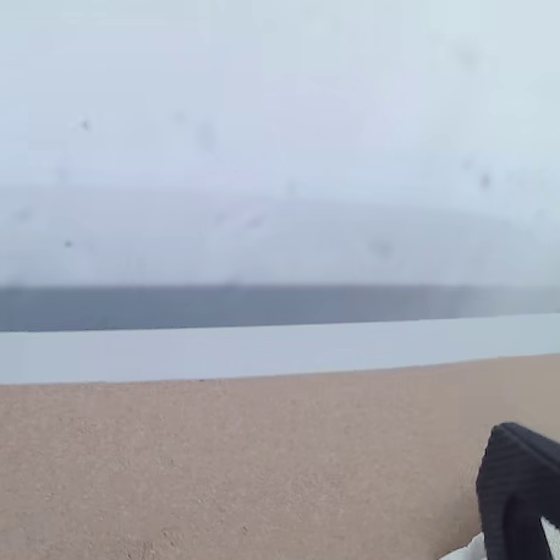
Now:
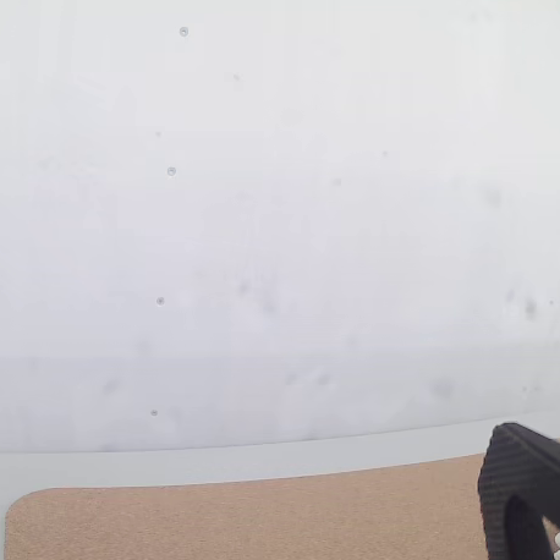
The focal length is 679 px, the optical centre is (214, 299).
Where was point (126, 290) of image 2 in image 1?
[49, 118]
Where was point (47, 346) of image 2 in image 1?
out of view
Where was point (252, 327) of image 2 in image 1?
[184, 164]
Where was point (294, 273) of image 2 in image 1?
[238, 112]
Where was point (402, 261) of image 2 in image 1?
[359, 114]
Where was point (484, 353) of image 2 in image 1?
[430, 220]
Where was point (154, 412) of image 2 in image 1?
[68, 247]
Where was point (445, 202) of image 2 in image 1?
[416, 61]
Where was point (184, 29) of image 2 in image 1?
out of view
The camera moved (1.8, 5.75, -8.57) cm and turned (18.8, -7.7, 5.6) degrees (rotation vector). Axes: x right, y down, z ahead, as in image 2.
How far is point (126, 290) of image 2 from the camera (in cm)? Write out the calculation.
Same point in image 1: (49, 118)
Lens distortion: too large to triangulate
Depth ≈ 74.8 cm
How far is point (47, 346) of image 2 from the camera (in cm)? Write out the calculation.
Same point in image 1: out of view, so can't triangulate
Depth ≈ 75.3 cm
